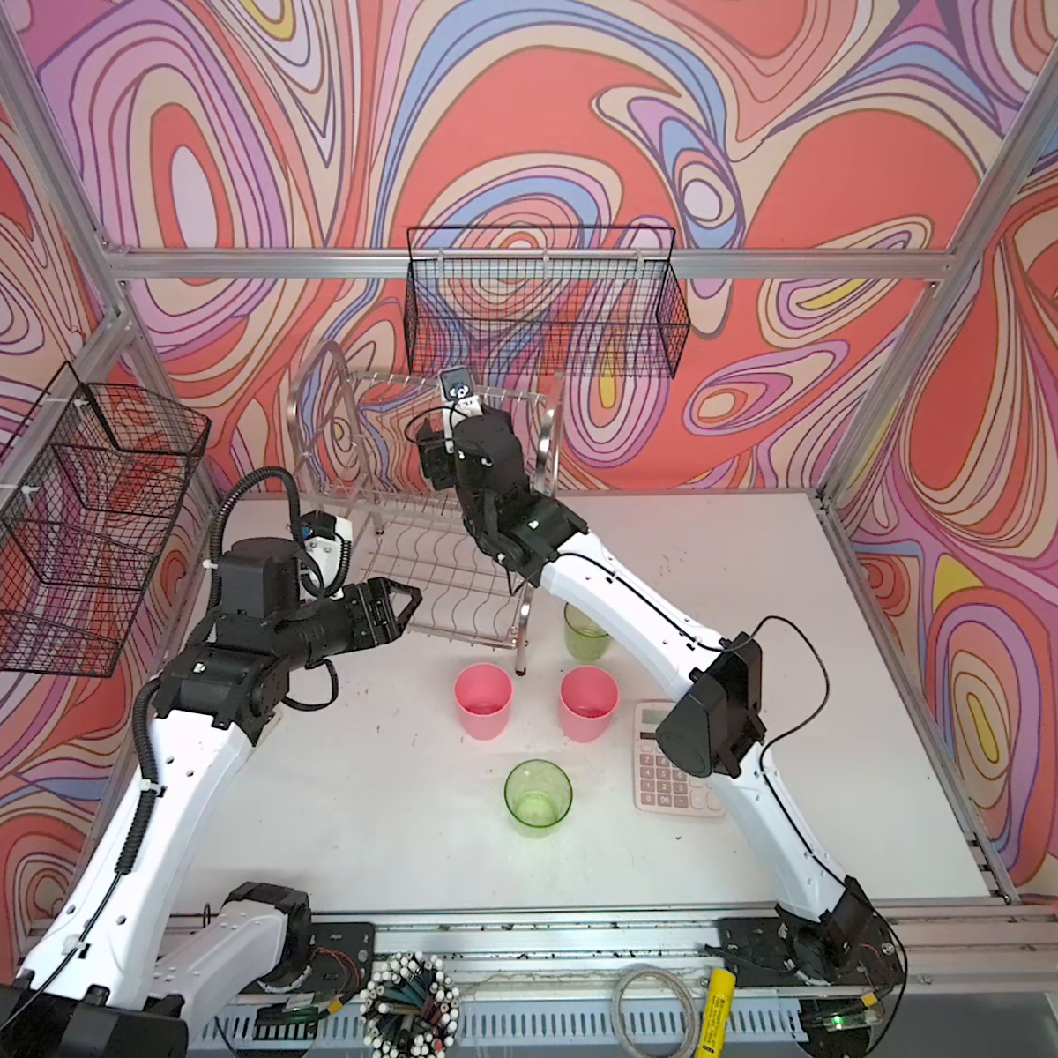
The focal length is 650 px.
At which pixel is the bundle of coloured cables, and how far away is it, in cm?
(410, 992), 60.1 cm
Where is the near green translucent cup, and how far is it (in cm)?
(539, 791), 86.0 cm
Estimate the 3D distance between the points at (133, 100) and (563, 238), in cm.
56.8
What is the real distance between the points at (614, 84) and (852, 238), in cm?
41.0
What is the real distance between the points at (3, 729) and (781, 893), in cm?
86.9
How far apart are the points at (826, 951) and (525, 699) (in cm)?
46.5
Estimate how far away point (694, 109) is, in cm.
82.1
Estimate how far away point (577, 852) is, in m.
0.83
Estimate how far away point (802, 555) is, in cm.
116.0
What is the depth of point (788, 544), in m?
1.18
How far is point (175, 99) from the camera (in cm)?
78.6
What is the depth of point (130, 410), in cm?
97.1
